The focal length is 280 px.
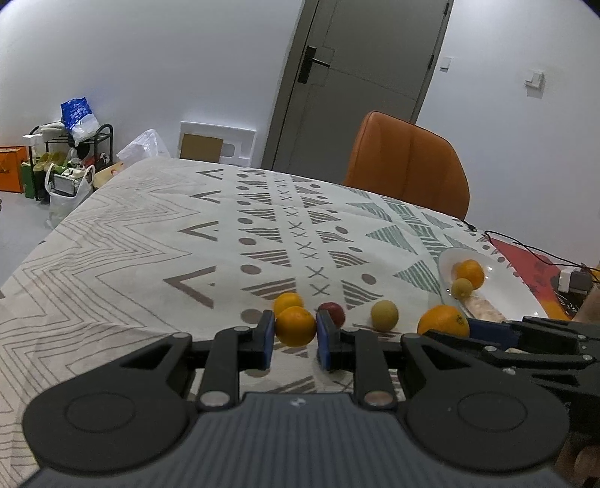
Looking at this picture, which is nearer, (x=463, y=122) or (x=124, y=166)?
(x=463, y=122)

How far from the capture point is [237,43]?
120.5 cm

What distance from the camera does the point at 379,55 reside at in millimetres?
1310

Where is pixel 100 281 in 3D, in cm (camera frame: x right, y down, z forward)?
(-16.3, 2.5, 18.8)

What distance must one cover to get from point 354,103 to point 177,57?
108.2cm

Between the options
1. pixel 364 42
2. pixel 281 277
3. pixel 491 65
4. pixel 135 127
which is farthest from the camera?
pixel 135 127

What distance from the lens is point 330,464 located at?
0.038 meters

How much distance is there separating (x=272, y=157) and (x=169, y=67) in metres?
0.858

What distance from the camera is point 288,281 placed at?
0.249m

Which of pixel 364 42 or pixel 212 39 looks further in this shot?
pixel 364 42

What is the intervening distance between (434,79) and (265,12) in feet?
3.587

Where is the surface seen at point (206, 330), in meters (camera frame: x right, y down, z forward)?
(-0.066, 0.058, 0.190)

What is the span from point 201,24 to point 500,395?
1.762 metres

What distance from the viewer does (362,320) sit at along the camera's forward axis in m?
0.240

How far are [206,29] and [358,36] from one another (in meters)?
0.864

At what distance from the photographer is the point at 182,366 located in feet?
0.265

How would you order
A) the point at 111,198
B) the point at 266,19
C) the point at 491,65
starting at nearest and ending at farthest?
1. the point at 111,198
2. the point at 491,65
3. the point at 266,19

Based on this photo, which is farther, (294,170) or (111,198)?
(294,170)

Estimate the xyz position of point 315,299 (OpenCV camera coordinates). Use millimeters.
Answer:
(15, 43, 244)

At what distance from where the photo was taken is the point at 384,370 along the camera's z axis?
0.074 m

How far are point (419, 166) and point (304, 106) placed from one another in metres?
0.955

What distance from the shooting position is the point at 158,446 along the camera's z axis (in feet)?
0.128

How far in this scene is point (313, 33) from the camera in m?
1.211
